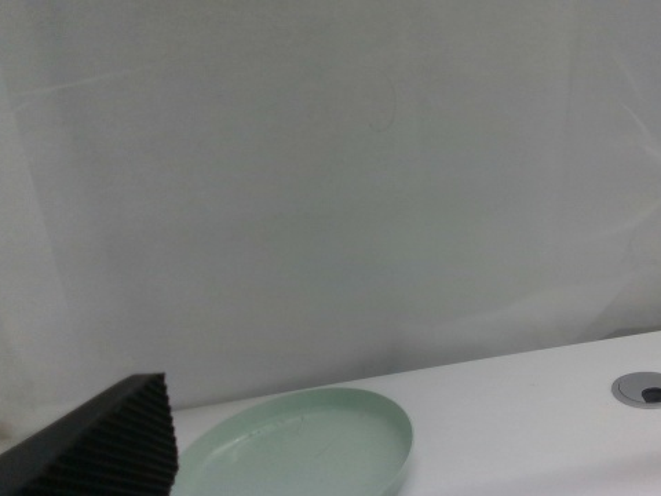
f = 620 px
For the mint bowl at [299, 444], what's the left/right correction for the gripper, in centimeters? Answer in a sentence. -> The TCP must translate sideways to align with the mint bowl at [299, 444], by 9.4 cm left.
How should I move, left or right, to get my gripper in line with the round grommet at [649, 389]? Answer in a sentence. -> To bring the tool in line with the round grommet at [649, 389], nudge it right.
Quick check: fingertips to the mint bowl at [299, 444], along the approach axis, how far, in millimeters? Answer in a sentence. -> The approach-axis offset between the TCP and the mint bowl at [299, 444] is 321 mm.
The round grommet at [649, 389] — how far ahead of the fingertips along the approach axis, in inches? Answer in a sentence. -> Measured along the approach axis, the fingertips are short of the round grommet at [649, 389] by 13.6 in.
